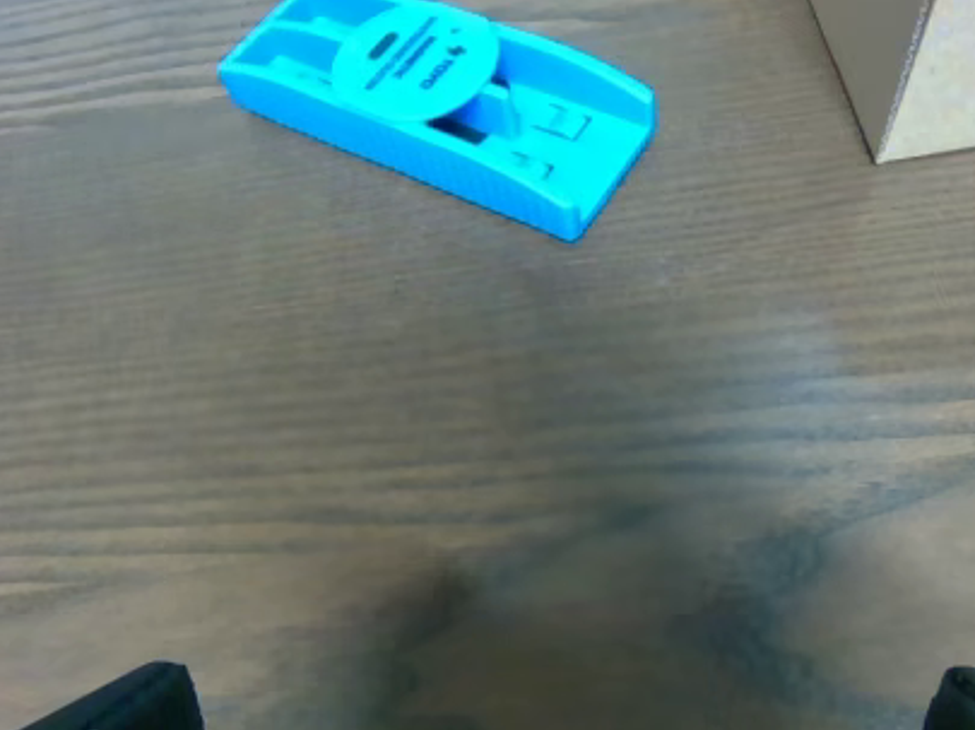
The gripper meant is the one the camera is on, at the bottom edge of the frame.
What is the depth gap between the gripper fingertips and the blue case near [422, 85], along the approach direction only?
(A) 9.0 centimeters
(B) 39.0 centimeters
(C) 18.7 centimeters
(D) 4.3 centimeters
(C) 18.7 centimeters
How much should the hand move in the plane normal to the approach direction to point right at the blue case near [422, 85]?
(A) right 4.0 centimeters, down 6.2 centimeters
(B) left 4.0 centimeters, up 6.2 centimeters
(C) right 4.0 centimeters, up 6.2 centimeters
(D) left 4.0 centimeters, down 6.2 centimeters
(B) left 4.0 centimeters, up 6.2 centimeters
